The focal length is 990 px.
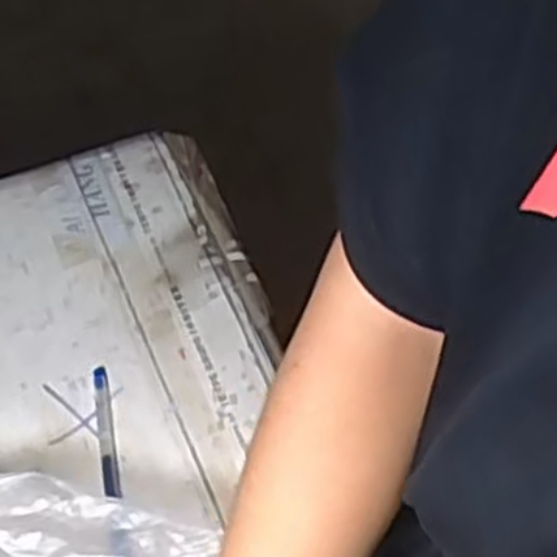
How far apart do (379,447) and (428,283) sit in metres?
0.08

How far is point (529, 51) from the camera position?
11.28 inches

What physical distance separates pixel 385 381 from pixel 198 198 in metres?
0.34

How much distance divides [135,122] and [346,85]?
1.69 metres

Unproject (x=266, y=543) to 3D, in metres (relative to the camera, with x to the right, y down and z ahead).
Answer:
(-0.005, 0.111, 0.411)

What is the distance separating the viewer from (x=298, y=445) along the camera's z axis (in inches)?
15.63

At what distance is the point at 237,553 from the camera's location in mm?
420

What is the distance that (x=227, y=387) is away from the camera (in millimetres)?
633

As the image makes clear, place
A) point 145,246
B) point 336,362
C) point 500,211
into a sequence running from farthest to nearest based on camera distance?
point 145,246, point 336,362, point 500,211

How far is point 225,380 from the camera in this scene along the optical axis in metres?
0.64

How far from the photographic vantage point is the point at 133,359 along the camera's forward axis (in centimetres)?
64.9

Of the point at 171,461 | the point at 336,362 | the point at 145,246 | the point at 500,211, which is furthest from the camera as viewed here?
the point at 145,246

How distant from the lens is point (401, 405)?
388 millimetres

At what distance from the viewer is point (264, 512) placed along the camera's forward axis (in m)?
0.41

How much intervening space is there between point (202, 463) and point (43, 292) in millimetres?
167

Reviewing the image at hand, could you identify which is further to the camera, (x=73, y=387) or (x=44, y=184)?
(x=44, y=184)

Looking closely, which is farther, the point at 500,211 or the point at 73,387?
the point at 73,387

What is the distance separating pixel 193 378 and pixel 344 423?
0.26 metres

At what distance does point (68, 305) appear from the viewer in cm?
67.4

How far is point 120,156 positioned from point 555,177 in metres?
0.48

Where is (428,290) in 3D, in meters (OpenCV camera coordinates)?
(0.055, 0.005, 0.360)

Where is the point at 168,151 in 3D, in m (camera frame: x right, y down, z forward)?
(-0.080, -0.092, 0.728)
